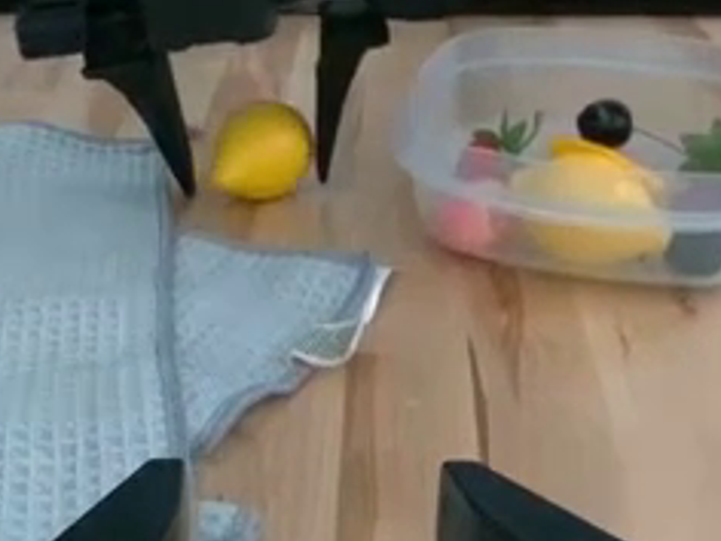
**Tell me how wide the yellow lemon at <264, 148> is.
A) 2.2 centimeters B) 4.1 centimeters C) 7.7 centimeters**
B) 4.1 centimeters

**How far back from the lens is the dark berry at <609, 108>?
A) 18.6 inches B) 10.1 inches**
A) 18.6 inches

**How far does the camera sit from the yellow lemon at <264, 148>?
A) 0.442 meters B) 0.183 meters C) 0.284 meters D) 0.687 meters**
A) 0.442 meters

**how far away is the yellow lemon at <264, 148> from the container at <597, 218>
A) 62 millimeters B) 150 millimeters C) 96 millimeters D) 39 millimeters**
B) 150 millimeters

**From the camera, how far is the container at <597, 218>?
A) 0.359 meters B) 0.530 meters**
A) 0.359 meters

